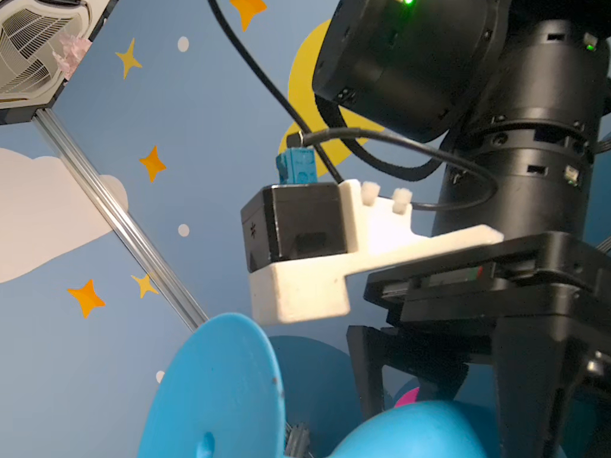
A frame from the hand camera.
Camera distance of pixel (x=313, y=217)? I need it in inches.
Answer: Around 5.9 inches.
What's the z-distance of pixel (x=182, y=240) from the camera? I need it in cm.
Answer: Around 78.8 centimetres.
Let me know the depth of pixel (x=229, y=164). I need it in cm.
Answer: Around 73.7 centimetres.
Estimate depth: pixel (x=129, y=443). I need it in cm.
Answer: Around 54.6 centimetres.
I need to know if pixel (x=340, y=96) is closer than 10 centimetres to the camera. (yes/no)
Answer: No.
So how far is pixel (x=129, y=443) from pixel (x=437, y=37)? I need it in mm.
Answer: Around 613 millimetres.
